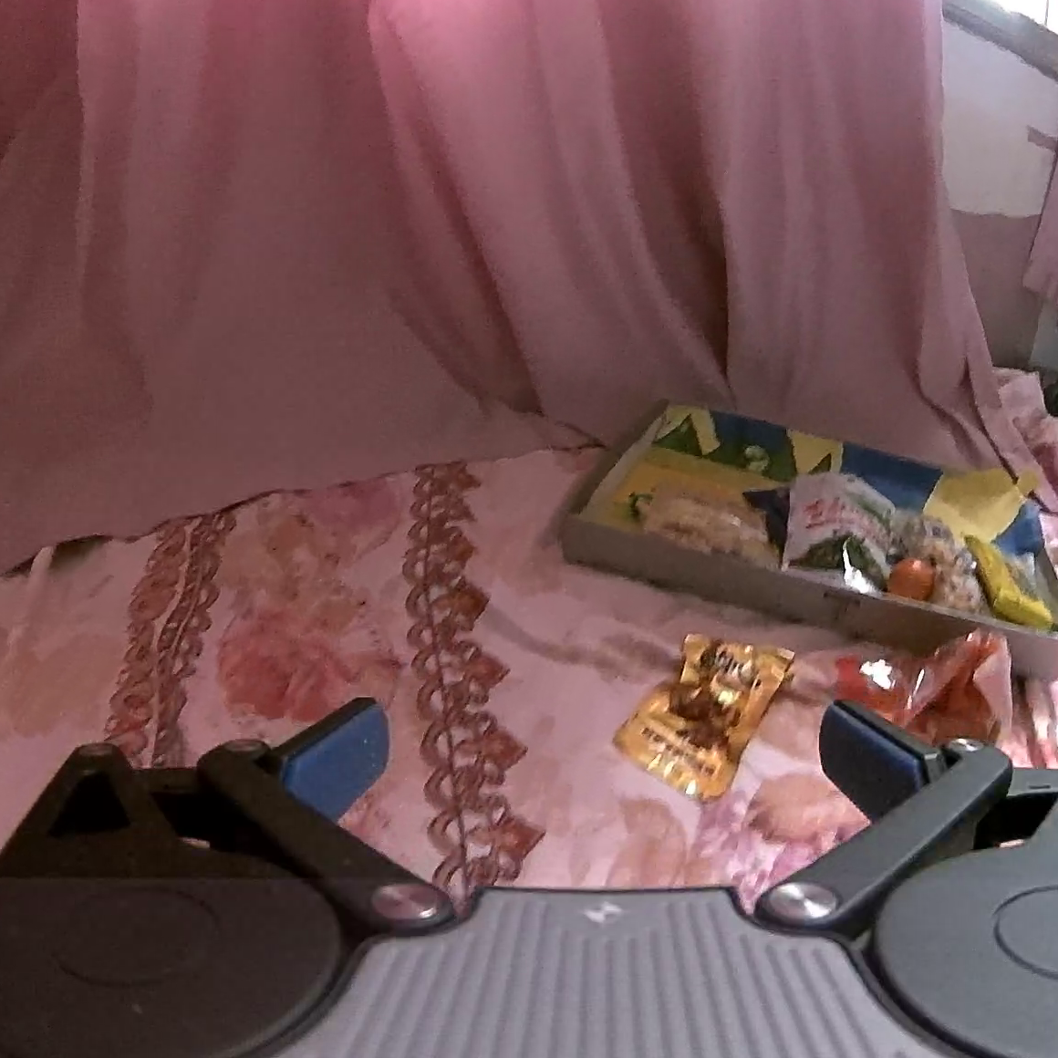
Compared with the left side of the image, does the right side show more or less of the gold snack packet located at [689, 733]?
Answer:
more
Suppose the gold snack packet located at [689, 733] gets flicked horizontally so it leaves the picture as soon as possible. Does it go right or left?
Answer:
right
